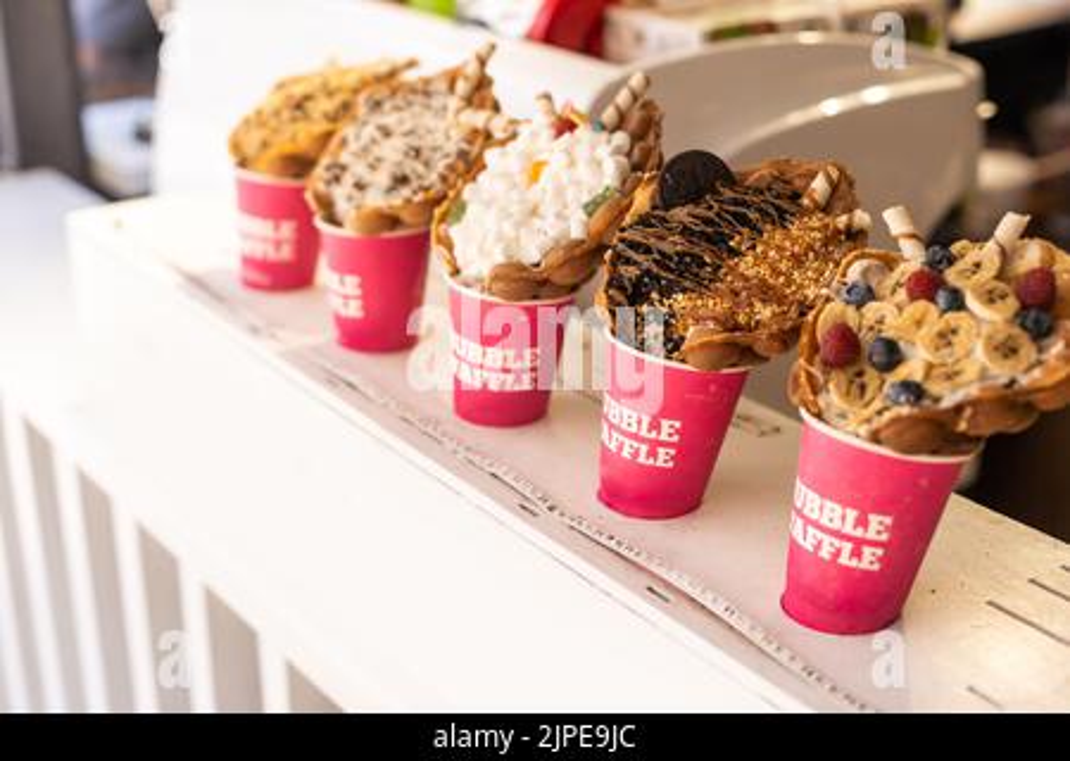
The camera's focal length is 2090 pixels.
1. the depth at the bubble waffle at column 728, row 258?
1181 millimeters or so.
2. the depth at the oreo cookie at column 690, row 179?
1198 millimeters or so.
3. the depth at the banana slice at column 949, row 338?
1075 millimeters or so.
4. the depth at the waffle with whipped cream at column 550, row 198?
1285 millimeters or so.
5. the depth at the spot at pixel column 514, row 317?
1301 millimeters or so.
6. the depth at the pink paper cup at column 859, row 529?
1115 millimeters or so.
